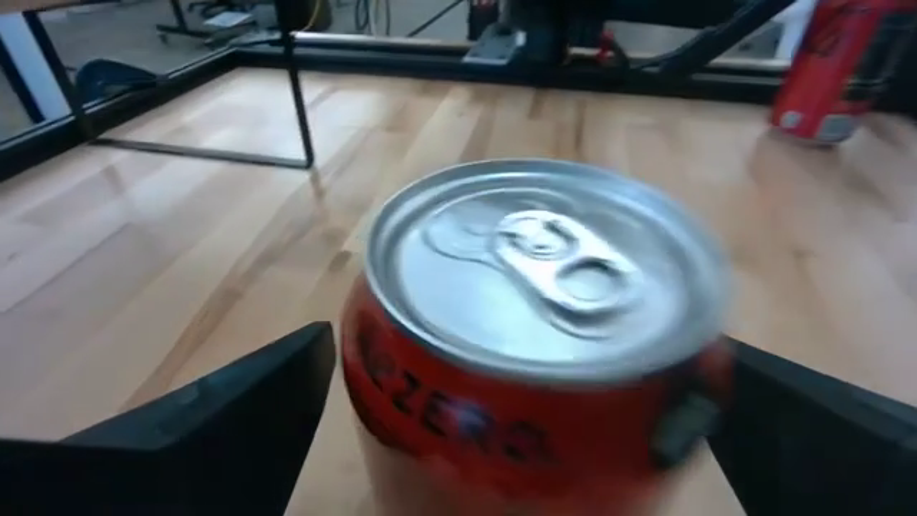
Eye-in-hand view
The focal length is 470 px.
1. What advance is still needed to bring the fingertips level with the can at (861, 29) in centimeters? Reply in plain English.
The fingertips would draw level with the can at (861, 29) after a forward move of 27.7 cm.
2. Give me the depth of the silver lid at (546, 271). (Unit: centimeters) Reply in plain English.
Relative to the camera, the silver lid at (546, 271) sits at a depth of 6.8 cm.
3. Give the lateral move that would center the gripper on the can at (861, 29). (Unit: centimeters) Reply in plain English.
For the fingers to line up with the can at (861, 29), the hand should shift 27.9 cm to the right.
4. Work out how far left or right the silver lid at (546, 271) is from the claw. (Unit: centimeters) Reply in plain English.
Relative to the jaws, the side-to-side position of the silver lid at (546, 271) is 0.2 cm to the right.
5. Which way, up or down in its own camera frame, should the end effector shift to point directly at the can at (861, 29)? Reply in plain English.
For pointing at the can at (861, 29), the required shift in the wrist image is up.
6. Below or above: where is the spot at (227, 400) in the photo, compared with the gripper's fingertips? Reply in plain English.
In the photo, the spot at (227, 400) is below the gripper's fingertips.
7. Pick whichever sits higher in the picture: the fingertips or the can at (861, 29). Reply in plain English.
The can at (861, 29) is higher in the picture.
